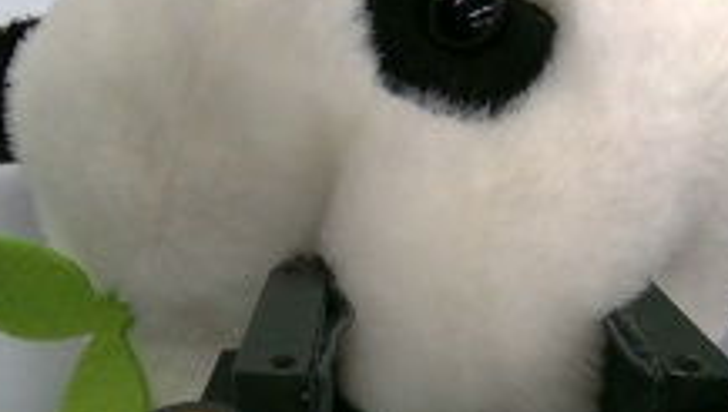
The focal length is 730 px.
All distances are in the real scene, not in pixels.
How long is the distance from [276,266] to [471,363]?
0.03 m

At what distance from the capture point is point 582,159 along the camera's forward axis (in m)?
0.08

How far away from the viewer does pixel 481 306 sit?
0.08 meters

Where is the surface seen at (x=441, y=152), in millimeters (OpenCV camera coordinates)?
(9, -6, 84)

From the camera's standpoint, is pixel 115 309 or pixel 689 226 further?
pixel 115 309

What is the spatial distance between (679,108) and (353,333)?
0.149ft

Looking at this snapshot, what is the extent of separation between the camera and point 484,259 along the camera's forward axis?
0.08 m

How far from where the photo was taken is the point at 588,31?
0.271 ft

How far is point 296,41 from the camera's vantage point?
0.09 m

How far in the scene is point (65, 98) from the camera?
10.2cm

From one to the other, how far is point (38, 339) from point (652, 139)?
111 millimetres

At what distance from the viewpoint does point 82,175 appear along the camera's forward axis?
104 millimetres

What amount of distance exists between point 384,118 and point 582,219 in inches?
0.99

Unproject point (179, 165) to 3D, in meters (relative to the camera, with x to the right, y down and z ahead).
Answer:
(-0.024, -0.005, 0.096)

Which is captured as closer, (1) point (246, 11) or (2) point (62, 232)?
(1) point (246, 11)

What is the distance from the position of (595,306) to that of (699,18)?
0.111 feet

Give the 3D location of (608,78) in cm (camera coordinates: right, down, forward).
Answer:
(2.7, -1.4, 8.1)

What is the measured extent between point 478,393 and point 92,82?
0.06m

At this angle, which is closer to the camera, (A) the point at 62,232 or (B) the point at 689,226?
(B) the point at 689,226

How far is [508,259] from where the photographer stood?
8.1 cm

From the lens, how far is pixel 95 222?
10.8 centimetres
